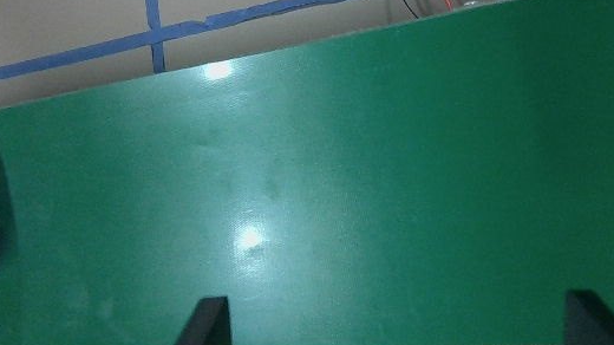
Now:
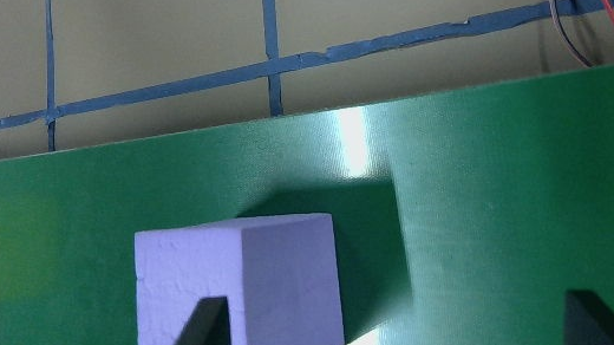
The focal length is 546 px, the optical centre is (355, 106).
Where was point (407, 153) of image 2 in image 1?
[275, 96]
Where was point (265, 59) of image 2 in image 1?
[147, 29]
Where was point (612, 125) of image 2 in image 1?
[429, 63]
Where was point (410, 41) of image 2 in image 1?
[280, 9]
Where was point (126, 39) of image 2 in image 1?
[3, 14]
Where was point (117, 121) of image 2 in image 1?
out of view
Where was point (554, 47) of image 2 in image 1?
[397, 11]
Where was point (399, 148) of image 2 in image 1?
[268, 92]
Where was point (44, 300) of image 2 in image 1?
out of view
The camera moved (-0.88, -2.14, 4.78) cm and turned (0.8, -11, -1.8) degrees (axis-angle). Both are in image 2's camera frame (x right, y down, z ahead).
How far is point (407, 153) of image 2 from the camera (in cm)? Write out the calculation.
Match in image 1: (275, 96)
Lens distortion: small
Without the rotation = (275, 96) rotated by (-0.8, 11, 1.8) degrees = (381, 103)
Disparity in y = 103 − 153 = -50 px
Pixels from centre = 103 − 106 = -3 px
Depth = (focal length × move down − pixels from centre × move ahead) ÷ disparity = (546 × (-2.14) − (-3) × 4.78) ÷ (-50) = (-1168.44 − (-14.34)) ÷ (-50) = -1154.1 ÷ (-50) = 23.1 cm
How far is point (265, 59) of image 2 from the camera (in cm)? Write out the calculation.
Match in image 1: (147, 29)
Lens distortion: small
Without the rotation = (147, 29) rotated by (-0.8, 11, 1.8) degrees = (263, 36)
Disparity in y = 36 − 59 = -23 px
Pixels from centre = 36 − 106 = -70 px
Depth = (focal length × move down − pixels from centre × move ahead) ÷ disparity = (546 × (-2.14) − (-70) × 4.78) ÷ (-23) = (-1168.44 − (-334.6)) ÷ (-23) = -833.84 ÷ (-23) = 36.3 cm
